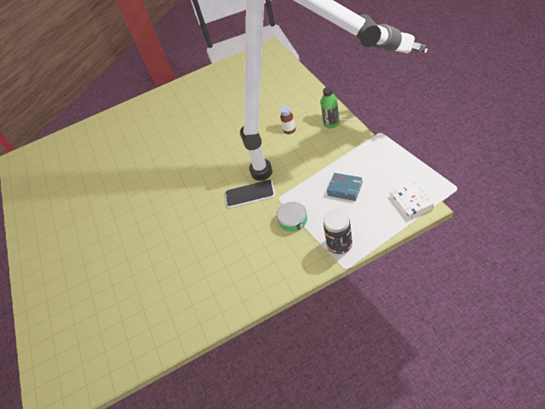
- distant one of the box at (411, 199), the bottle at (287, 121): bottle
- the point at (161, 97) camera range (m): 1.8
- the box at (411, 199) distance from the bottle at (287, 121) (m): 0.5
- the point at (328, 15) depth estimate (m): 1.0
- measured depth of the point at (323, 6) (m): 1.0
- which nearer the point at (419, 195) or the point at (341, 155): point at (419, 195)
